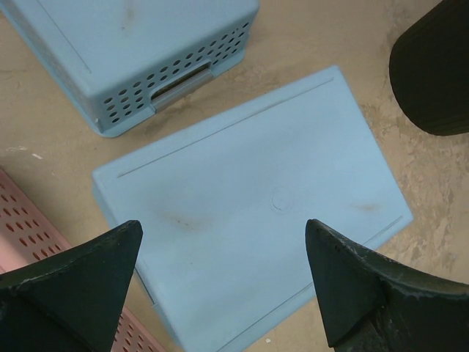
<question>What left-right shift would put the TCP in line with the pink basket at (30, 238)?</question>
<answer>Left 16.3 cm</answer>
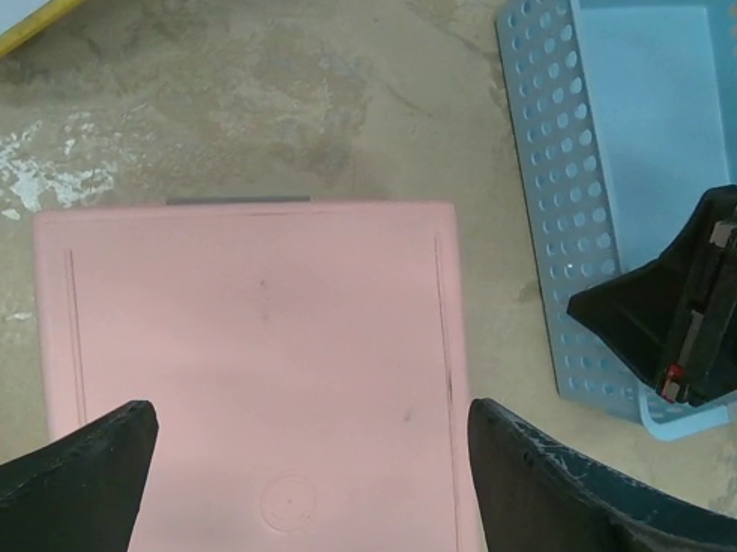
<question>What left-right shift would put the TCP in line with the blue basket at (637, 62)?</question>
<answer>Right 22.8 cm</answer>
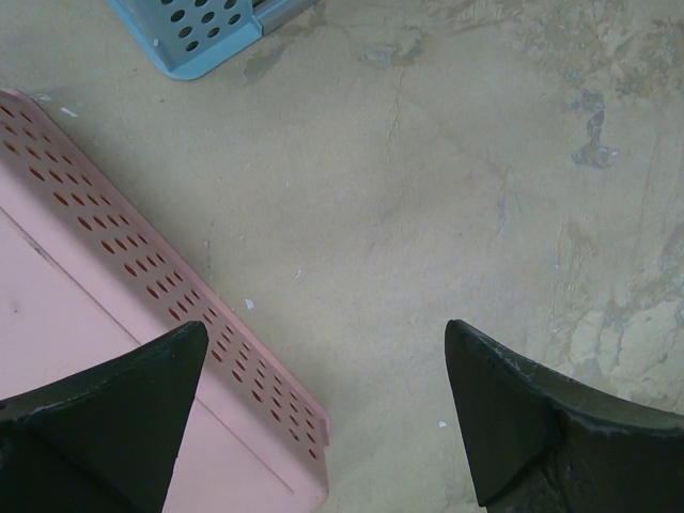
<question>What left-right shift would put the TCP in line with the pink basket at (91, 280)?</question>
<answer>Left 10.1 cm</answer>
